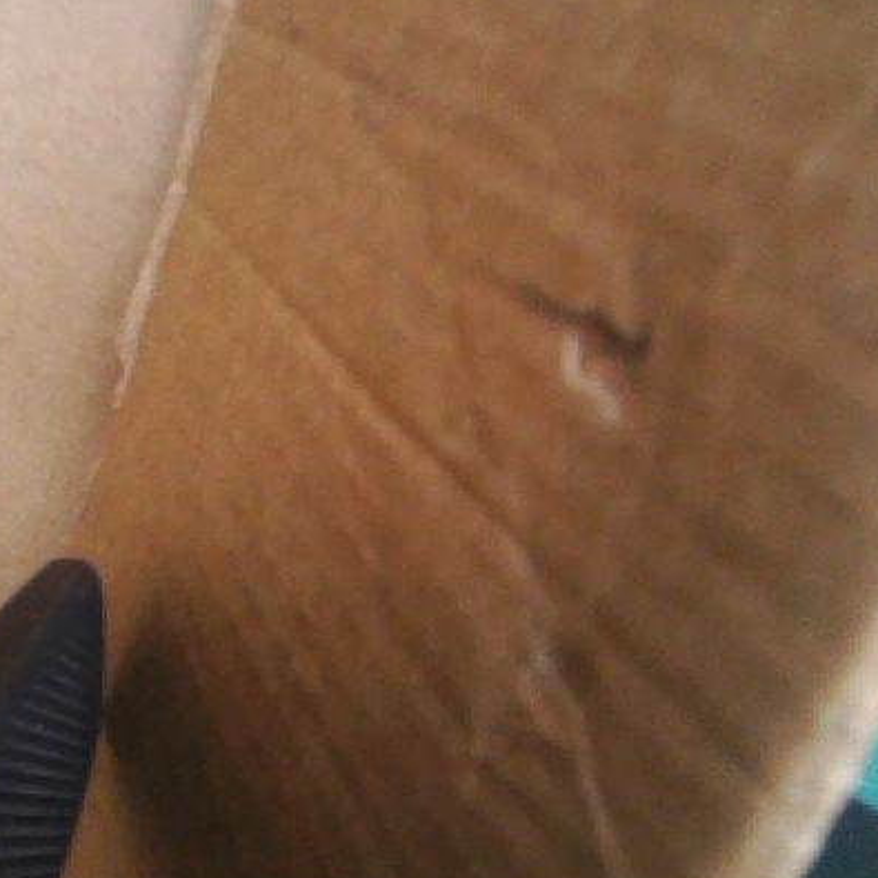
Looking at this photo, what's the depth of the cover at (474, 316)? Measure in cm.
Roughly 7.8 cm from the viewpoint.
I need to point straight at the cover at (474, 316). How much left/right, how much up/down? Measure in cm.
Shift 1.2 cm right and 4.8 cm up.
